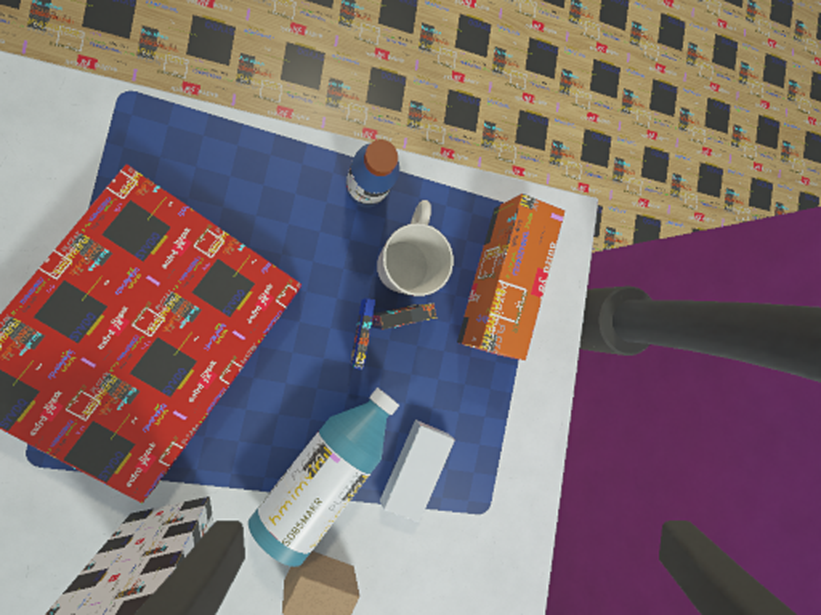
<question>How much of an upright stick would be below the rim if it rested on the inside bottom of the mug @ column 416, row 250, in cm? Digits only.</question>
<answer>7</answer>
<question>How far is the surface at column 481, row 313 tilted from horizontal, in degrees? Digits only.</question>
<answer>89</answer>
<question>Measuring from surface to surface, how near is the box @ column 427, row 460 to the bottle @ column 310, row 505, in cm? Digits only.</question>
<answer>3</answer>
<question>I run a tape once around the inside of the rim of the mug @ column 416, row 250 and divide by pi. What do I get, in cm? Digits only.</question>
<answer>7</answer>
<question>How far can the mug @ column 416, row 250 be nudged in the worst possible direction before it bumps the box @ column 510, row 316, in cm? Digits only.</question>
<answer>5</answer>
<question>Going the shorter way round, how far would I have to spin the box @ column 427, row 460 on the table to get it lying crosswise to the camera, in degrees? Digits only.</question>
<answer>65</answer>
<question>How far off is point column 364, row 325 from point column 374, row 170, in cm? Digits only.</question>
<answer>15</answer>
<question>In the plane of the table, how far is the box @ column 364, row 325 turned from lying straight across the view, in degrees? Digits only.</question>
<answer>80</answer>
